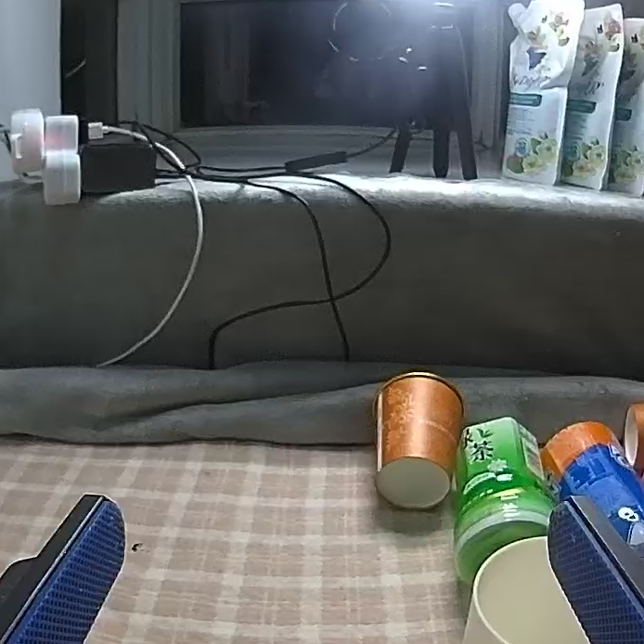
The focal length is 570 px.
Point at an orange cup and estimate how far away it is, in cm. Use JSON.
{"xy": [415, 441], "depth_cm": 38.3}
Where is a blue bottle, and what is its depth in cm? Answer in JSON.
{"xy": [607, 485], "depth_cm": 31.9}
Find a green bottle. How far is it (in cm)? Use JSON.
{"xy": [501, 485], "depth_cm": 32.2}
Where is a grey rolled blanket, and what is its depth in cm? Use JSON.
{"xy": [179, 402], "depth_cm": 46.1}
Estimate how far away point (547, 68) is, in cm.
56.5
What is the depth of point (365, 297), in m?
0.471
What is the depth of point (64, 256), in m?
0.454
